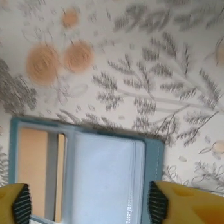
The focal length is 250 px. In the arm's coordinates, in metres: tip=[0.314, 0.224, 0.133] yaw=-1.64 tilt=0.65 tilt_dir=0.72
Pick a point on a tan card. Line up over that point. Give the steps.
Tan card: pixel (34, 169)
Where the gripper would land: (160, 142)
Offset right in the picture ≈ -0.121 m
Offset up in the picture ≈ -0.033 m
Picture right, in the arm's axes = (cos(yaw), sin(yaw)) = (cos(-1.64), sin(-1.64)) = (-0.069, -0.998)
Picture up, in the arm's axes = (-sin(yaw), cos(yaw)) = (0.998, -0.069)
Move = offset right × picture right + offset up × picture up = -0.121 × (-0.069, -0.998) + (-0.033) × (0.998, -0.069) = (-0.025, 0.123) m
New position = tip + move = (0.314, 0.224) + (-0.025, 0.123) = (0.289, 0.347) m
Length of the move = √((-0.025)² + 0.123²) = 0.126 m
Lined up to begin with (within 0.02 m)? 0.126 ≥ 0.02, so no
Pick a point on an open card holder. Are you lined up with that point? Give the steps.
Open card holder: pixel (104, 188)
Where the gripper would land: (160, 142)
Offset right in the picture ≈ -0.046 m
Offset up in the picture ≈ -0.041 m
Picture right, in the arm's axes = (cos(yaw), sin(yaw)) = (cos(-1.64), sin(-1.64)) = (-0.069, -0.998)
Picture up, in the arm's axes = (-sin(yaw), cos(yaw)) = (0.998, -0.069)
Move = offset right × picture right + offset up × picture up = -0.046 × (-0.069, -0.998) + (-0.041) × (0.998, -0.069) = (-0.038, 0.049) m
New position = tip + move = (0.314, 0.224) + (-0.038, 0.049) = (0.276, 0.273) m
Length of the move = √((-0.038)² + 0.049²) = 0.062 m
Lined up (within 0.02 m)? 0.062 ≥ 0.02, so no
